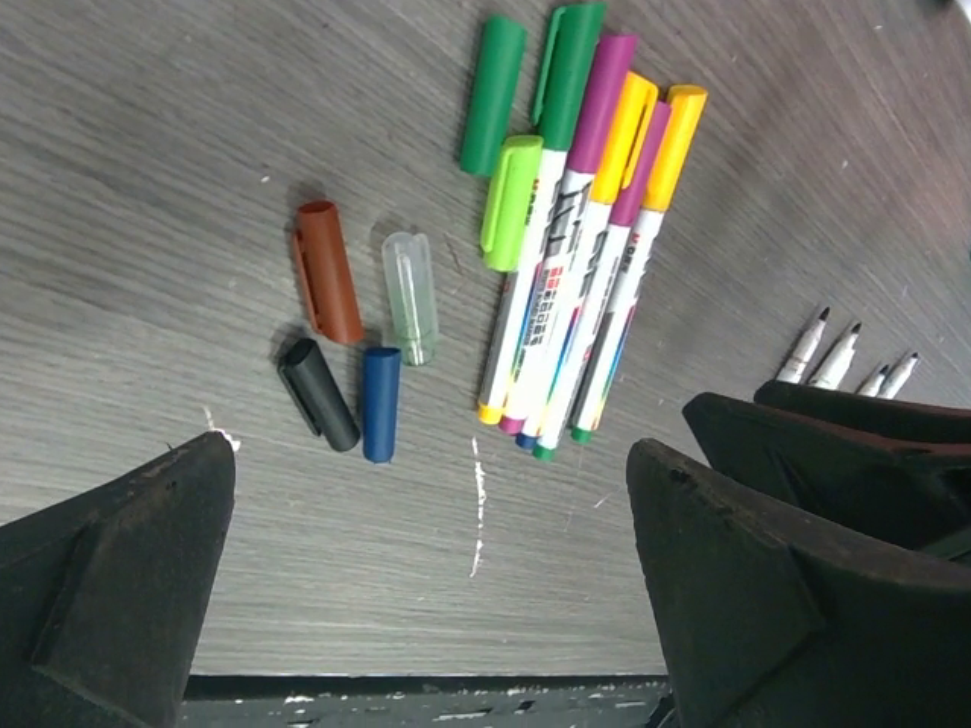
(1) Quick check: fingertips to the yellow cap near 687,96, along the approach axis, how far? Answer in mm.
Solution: About 122 millimeters, forward only.
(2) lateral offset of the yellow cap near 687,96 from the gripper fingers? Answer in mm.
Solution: 84 millimeters to the right or so.
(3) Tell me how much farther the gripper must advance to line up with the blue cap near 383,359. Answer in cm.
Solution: 5.0 centimeters ahead.
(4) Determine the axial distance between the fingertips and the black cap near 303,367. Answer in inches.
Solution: Around 1.7 inches forward.
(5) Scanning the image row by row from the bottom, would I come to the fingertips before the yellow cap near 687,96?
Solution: Yes.
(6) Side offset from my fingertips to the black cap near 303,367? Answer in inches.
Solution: Looks like 1.5 inches to the left.
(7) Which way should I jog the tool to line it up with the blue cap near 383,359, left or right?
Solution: Left.
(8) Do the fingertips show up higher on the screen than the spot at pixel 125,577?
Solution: Yes.
